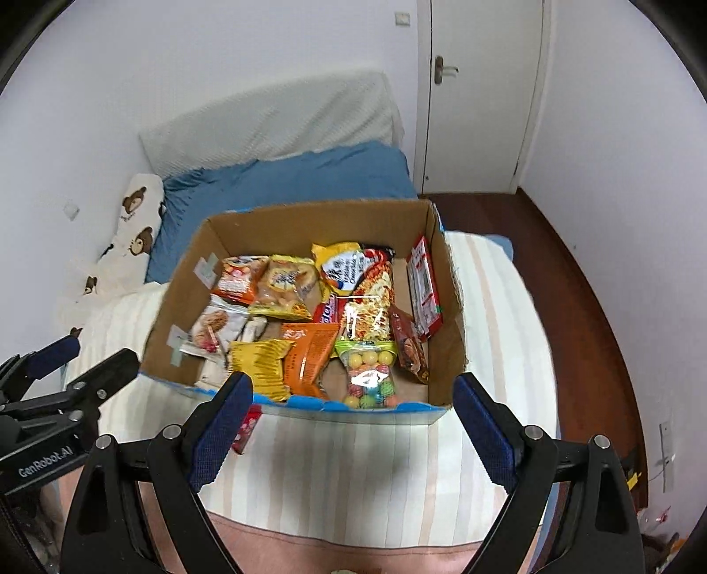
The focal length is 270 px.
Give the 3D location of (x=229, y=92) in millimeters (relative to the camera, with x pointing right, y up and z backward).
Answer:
(-676, 1144, -1067)

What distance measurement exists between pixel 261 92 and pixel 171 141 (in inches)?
25.16

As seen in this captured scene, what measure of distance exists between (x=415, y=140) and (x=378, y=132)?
30.8cm

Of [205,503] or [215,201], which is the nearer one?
[205,503]

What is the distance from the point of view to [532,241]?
1552 millimetres

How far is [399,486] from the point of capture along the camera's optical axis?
0.246 m

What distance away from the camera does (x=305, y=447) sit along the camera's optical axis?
0.281 metres

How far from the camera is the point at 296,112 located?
122.9cm

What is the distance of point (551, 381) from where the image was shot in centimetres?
26.5

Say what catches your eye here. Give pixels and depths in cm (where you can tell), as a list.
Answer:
- striped cover [494,309]: 34.1 cm
- red wrapped snack [245,428]
- white door [481,88]: 116.6 cm
- open cardboard box [446,309]: 27.3 cm

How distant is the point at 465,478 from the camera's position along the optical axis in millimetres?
237

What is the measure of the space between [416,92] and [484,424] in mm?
1736

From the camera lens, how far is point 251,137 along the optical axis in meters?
1.296

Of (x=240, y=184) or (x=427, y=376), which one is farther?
(x=240, y=184)

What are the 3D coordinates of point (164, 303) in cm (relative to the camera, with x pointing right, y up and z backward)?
(-24.0, -0.5, -29.0)

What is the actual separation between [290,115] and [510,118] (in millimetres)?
1446

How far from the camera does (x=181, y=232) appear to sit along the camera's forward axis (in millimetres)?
1077
